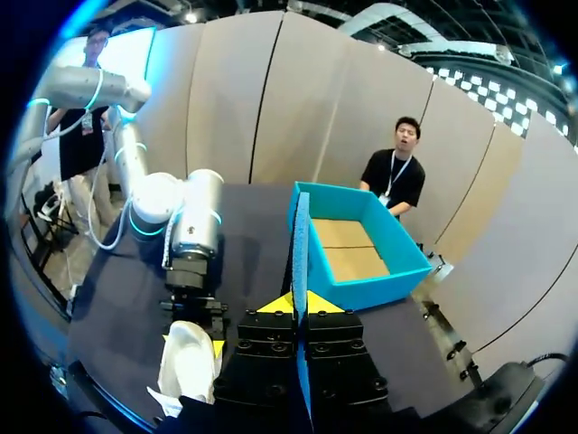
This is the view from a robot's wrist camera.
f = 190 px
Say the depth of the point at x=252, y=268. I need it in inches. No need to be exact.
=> 18 inches
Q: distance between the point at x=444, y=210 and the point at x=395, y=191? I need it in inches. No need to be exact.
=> 38 inches
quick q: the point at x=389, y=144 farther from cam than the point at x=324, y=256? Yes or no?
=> yes
